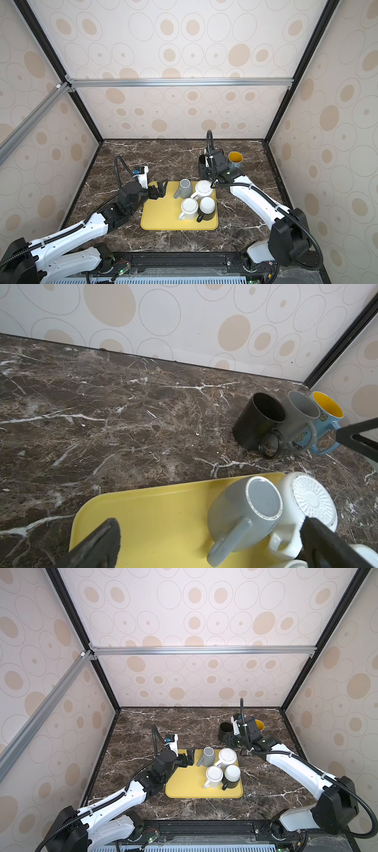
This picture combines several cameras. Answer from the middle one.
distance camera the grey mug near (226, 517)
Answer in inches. 9.6
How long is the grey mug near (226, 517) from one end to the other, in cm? 11.8
